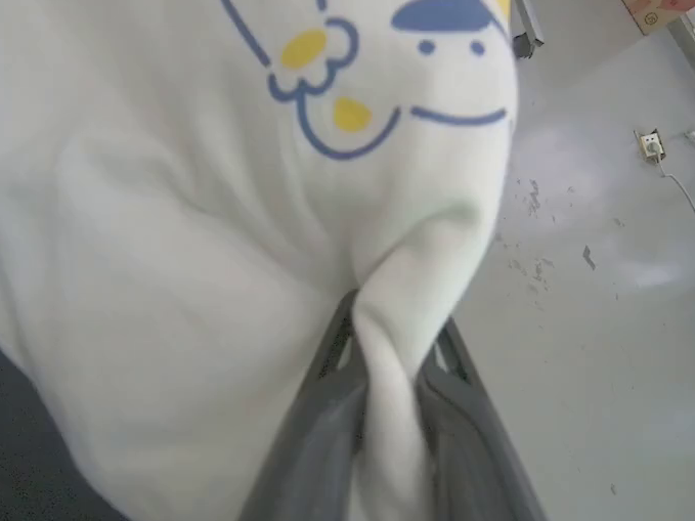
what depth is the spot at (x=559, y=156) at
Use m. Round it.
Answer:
1.17
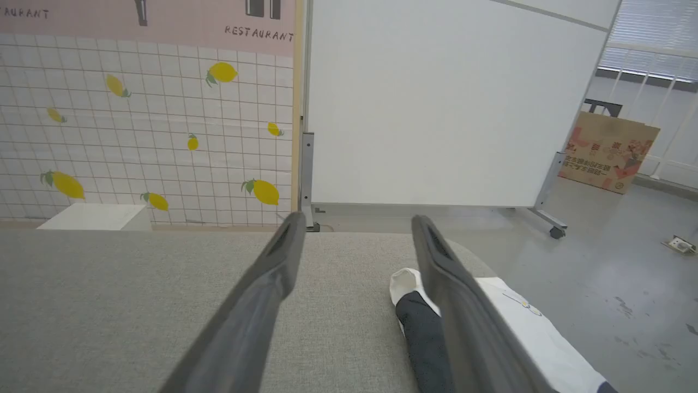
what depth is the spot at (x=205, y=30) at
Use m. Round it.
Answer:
0.66
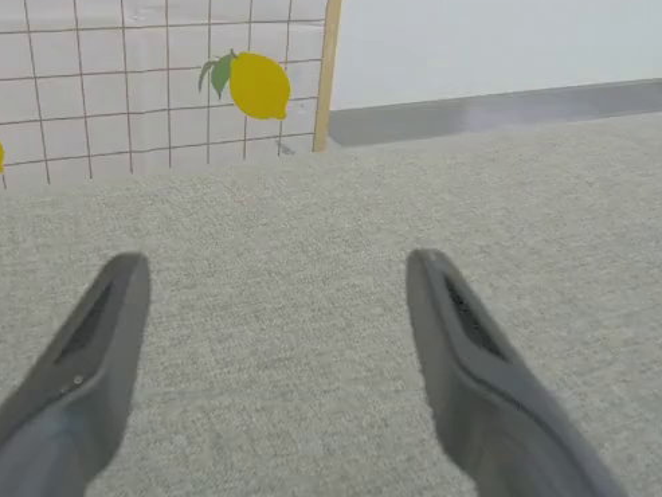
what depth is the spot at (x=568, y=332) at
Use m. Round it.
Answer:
0.20
